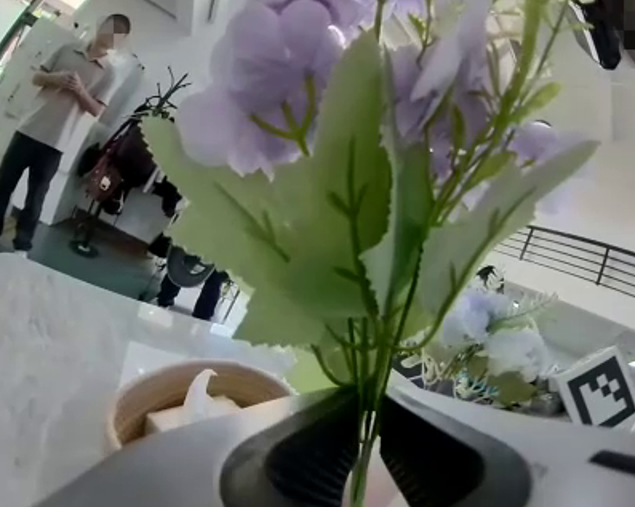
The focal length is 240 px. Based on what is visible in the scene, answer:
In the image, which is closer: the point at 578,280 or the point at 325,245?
the point at 325,245

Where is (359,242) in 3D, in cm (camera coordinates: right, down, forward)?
(1.4, -0.4, 8.3)

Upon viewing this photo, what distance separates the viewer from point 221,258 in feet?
0.31

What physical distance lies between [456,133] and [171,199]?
2966 millimetres

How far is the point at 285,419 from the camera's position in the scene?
0.226 feet

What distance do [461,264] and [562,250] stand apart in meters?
5.25

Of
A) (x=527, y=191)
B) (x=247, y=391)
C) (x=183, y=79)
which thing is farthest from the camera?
(x=183, y=79)

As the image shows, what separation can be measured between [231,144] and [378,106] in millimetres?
58

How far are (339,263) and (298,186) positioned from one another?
0.03 m

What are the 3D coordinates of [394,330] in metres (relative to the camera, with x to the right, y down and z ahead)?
(0.029, 0.030, 0.087)

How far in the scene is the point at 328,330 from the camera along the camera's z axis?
9.3cm

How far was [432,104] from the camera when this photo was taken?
73mm

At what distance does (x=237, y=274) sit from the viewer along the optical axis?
94mm

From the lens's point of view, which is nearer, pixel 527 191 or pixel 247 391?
pixel 527 191

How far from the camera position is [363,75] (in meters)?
0.07

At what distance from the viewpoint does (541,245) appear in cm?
337.1

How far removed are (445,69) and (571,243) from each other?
210.37 inches

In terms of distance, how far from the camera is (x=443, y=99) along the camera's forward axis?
7.2 centimetres

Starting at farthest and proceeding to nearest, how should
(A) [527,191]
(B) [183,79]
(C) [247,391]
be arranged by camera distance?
(B) [183,79] > (C) [247,391] > (A) [527,191]

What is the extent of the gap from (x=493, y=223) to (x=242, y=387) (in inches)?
12.63

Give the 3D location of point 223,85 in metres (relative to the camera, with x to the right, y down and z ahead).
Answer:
(-0.040, -0.067, 0.087)

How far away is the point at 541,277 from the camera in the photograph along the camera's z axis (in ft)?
10.31
